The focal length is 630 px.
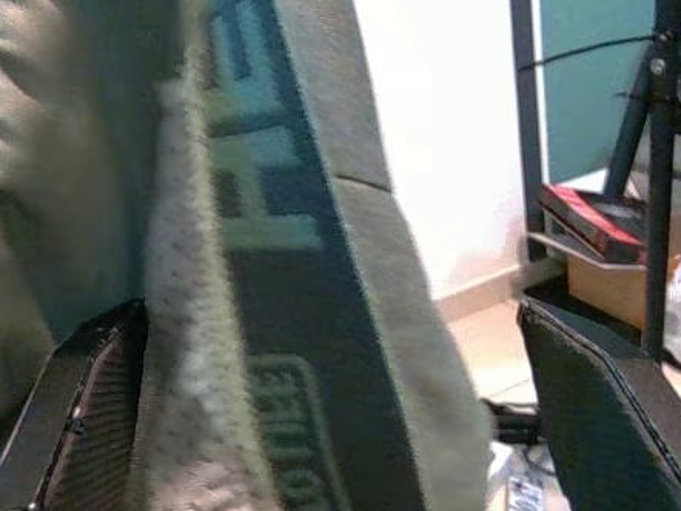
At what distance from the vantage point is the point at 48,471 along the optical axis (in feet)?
0.220

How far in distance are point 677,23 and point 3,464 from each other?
0.609m

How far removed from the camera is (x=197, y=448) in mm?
106

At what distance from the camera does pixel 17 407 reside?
87 millimetres

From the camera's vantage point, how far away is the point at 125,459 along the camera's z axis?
8.7cm

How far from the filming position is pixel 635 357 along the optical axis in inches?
3.51

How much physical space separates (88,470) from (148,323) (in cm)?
3.6

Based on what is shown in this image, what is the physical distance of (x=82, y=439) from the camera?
0.240 ft

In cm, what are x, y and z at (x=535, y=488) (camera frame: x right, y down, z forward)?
(32.8, 39.6, 110.3)

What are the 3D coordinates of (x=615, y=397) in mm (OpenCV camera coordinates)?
(36, 19, 87)

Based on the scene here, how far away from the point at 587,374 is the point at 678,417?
0.015m

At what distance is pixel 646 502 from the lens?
0.256 feet

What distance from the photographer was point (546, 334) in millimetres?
109

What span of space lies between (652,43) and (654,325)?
0.314m

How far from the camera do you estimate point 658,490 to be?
7.6 cm

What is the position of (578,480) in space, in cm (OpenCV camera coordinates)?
(3.6, 3.4, 9.9)
